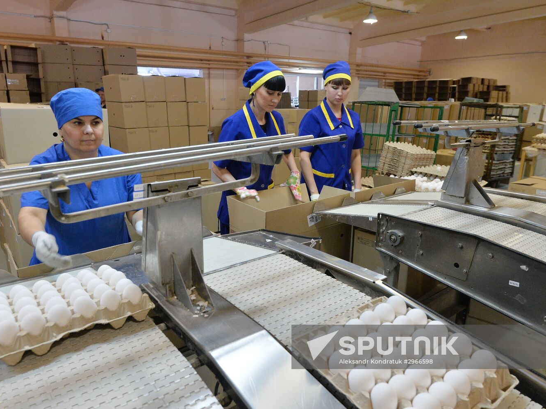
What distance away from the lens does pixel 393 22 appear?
316 inches

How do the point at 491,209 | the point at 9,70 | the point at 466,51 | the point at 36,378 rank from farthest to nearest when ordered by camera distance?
the point at 466,51 → the point at 9,70 → the point at 491,209 → the point at 36,378

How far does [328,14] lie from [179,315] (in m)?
9.36

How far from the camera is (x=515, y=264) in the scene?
1342 mm

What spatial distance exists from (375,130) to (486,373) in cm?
468

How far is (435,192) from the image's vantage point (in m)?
2.46

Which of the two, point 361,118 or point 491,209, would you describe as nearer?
point 491,209

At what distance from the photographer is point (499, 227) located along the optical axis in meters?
1.68

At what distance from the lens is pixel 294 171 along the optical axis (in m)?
2.40

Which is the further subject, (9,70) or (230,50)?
(230,50)

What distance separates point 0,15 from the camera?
537 cm

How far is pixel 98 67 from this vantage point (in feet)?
17.7

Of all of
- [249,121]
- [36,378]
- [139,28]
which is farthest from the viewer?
[139,28]

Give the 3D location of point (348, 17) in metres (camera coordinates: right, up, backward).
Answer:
(1.82, 4.51, -8.90)

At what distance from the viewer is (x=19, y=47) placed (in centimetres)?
507

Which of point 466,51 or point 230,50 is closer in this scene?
point 230,50

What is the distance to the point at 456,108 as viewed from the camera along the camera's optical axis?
25.5 ft

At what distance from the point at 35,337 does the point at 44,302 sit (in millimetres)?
103

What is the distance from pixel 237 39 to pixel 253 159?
7.69m

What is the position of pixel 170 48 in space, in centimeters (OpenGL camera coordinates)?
(-187, 285, -672)

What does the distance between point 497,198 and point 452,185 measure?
380mm

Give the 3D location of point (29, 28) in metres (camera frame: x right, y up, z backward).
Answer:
(-3.73, 2.71, -5.64)

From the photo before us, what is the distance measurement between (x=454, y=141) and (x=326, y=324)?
592 centimetres
